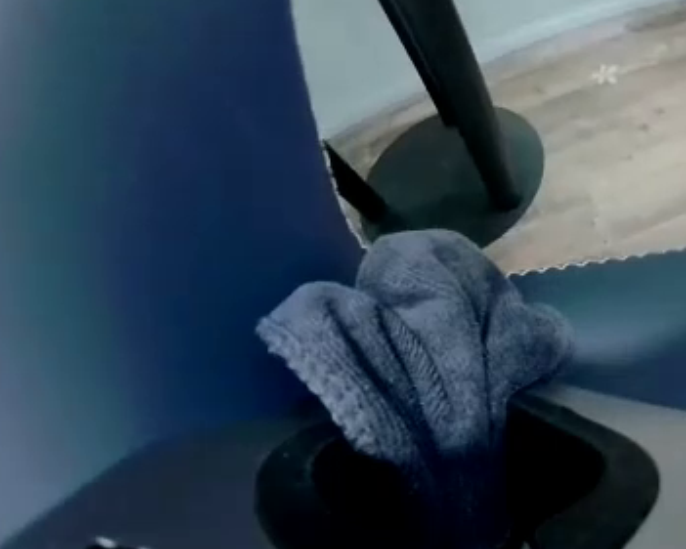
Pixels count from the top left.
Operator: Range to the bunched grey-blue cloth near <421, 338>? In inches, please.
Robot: 3.1
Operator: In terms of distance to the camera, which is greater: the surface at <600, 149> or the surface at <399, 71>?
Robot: surface at <399, 71>
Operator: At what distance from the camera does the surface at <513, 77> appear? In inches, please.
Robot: 27.9
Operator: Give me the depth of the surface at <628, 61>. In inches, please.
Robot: 17.5
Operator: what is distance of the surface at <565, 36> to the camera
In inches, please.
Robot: 24.3
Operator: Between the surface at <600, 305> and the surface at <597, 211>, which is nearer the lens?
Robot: surface at <600, 305>
